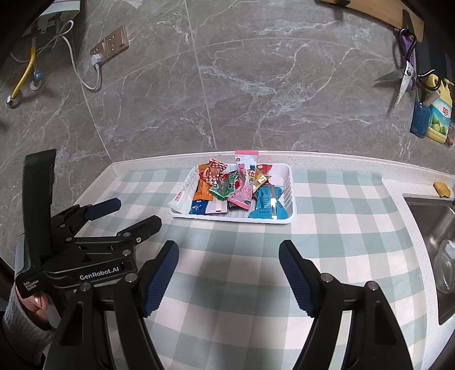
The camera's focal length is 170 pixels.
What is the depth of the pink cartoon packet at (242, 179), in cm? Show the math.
Real span ≈ 11.9 cm
Edges: (238, 206), (247, 150)
Span in pixels = sqrt((247 - 238)^2 + (206 - 150)^2) = 57 px
Distance = focal length * real span / span in pixels = 170 * 11.9 / 57 = 35.5 cm
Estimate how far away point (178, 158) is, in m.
0.520
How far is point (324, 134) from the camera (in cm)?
38.2
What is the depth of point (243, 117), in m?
0.408
